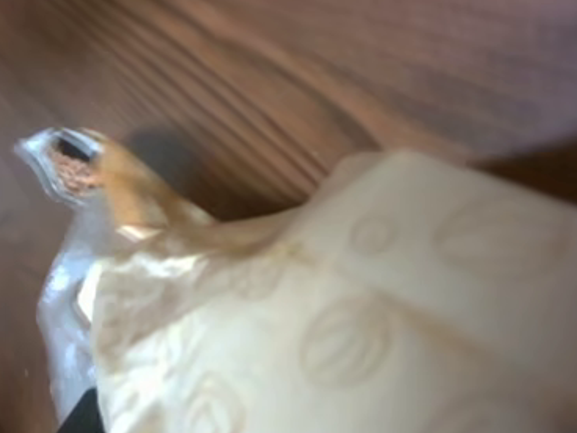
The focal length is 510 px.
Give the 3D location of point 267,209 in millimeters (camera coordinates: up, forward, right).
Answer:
(2, 155, -7)

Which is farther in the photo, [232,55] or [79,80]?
[79,80]

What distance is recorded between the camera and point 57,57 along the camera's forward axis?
22.7 centimetres

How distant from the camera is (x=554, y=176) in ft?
0.352

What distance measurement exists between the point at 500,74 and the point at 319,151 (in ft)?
0.154

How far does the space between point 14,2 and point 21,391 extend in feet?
0.797

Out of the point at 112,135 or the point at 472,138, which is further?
the point at 112,135

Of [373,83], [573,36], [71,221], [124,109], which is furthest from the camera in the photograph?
[71,221]

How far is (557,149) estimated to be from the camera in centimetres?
10.6

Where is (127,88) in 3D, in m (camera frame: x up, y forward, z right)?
(0.050, 0.194, -0.063)

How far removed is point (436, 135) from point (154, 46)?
10.9 centimetres

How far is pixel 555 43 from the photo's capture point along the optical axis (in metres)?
0.105

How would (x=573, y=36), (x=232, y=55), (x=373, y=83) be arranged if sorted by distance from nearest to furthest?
1. (x=573, y=36)
2. (x=373, y=83)
3. (x=232, y=55)

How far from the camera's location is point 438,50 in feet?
0.387

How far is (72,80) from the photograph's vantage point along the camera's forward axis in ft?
0.722

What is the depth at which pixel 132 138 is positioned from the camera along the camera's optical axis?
7.70 inches

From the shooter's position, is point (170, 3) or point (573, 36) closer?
point (573, 36)

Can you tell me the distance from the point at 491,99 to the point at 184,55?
0.331 ft

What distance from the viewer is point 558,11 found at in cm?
10.4

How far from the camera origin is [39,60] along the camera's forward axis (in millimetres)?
238

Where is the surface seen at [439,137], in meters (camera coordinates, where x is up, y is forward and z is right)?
(0.018, 0.120, 0.033)

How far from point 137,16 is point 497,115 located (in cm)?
13.4
